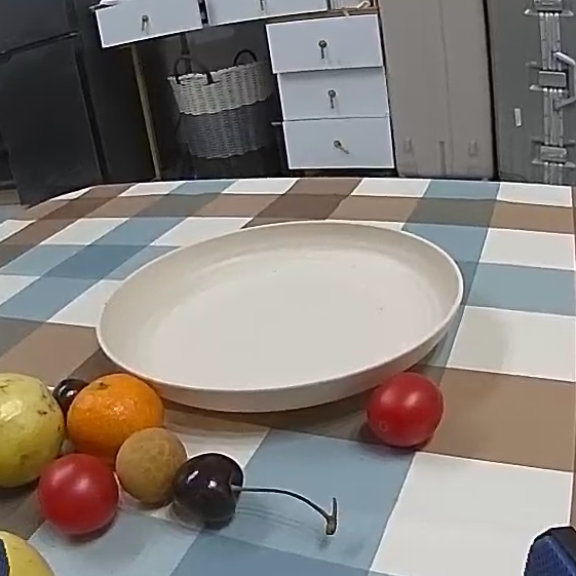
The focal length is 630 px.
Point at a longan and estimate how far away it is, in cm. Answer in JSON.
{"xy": [151, 465], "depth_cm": 23.2}
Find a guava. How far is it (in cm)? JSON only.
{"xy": [7, 429], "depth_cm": 23.8}
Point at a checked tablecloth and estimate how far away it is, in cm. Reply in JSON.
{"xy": [546, 470], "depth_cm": 22.7}
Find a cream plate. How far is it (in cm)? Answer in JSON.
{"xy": [284, 316], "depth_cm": 35.8}
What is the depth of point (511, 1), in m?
1.343
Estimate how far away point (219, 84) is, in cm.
182.8
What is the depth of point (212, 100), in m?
1.856
